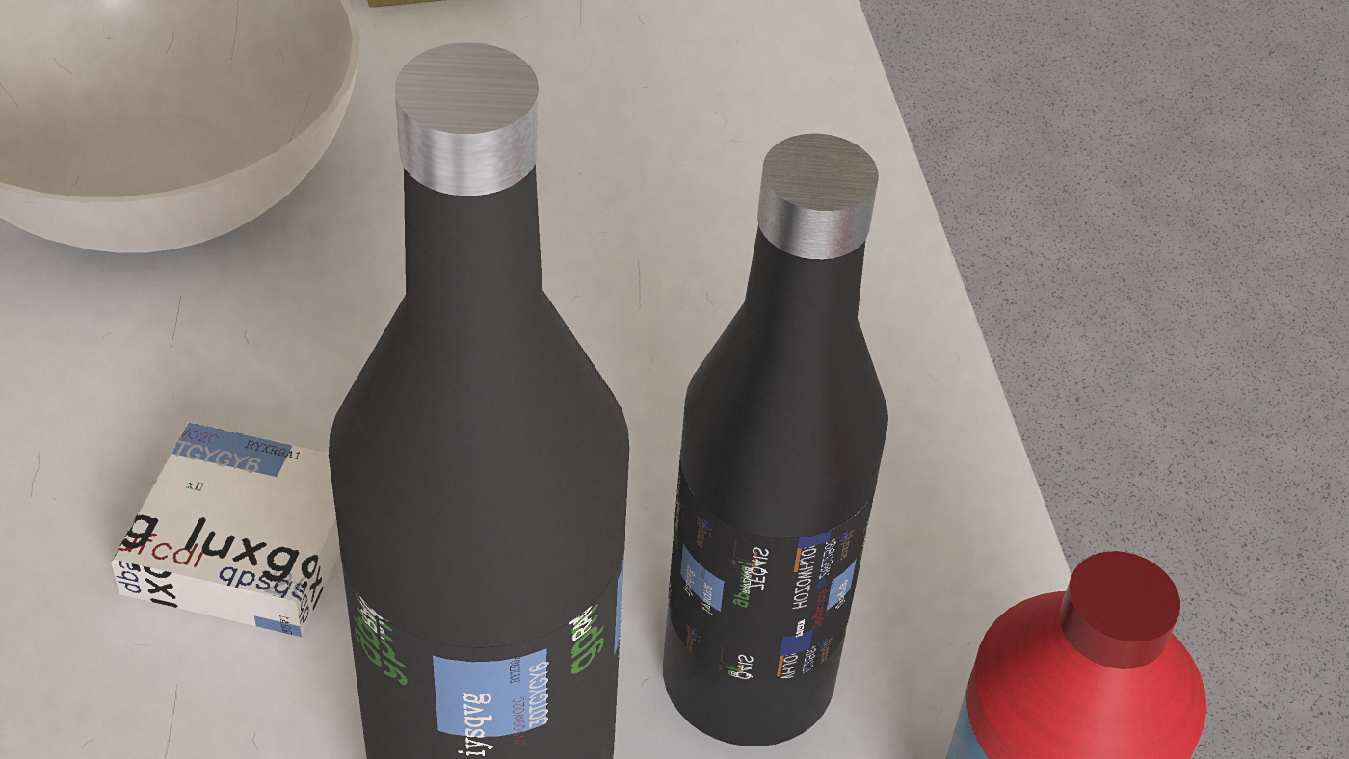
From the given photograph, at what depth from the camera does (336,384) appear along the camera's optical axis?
0.746 m

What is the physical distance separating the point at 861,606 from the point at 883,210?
21.0 cm

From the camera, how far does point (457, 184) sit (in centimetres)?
40.3

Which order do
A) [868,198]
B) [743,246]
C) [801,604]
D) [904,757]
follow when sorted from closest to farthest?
[868,198] → [801,604] → [904,757] → [743,246]

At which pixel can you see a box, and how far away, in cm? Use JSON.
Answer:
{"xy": [234, 531], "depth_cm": 67.1}

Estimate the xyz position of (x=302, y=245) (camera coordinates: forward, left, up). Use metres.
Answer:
(0.797, 0.154, 0.056)

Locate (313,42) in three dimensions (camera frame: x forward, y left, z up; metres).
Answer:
(0.824, 0.154, 0.144)

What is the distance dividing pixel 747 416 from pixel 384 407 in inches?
4.77

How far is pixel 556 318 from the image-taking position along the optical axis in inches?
18.05

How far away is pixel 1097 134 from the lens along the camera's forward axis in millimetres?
2326

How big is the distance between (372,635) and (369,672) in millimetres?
22

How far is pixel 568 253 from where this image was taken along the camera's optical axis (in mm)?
802

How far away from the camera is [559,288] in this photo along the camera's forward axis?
2.585 ft

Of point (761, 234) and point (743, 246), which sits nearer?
point (761, 234)

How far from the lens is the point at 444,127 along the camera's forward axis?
1.293 ft

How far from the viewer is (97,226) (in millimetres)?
724

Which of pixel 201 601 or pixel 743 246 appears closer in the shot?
pixel 201 601

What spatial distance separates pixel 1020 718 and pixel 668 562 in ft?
0.629
